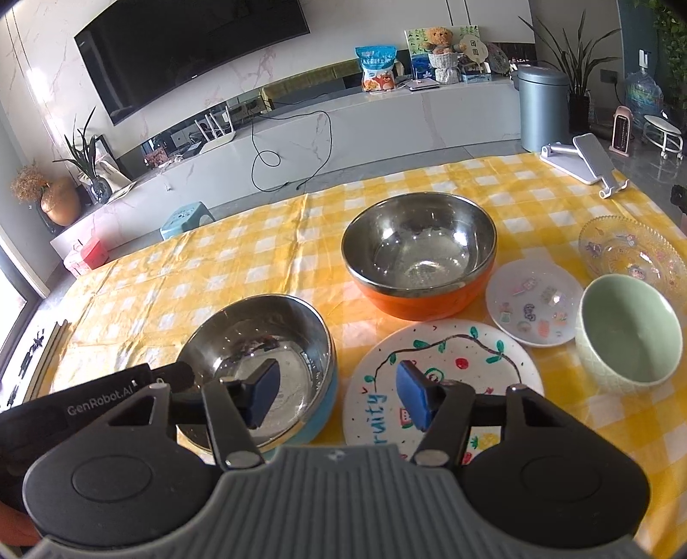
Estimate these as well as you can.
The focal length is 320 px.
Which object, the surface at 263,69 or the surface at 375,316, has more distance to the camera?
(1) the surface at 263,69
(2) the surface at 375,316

1

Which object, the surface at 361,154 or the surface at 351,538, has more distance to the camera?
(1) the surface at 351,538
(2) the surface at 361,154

2

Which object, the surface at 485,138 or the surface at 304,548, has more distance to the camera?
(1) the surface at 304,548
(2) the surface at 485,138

2

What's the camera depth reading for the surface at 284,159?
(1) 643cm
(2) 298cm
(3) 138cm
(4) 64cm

3

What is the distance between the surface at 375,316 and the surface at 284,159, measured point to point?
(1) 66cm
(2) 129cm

2

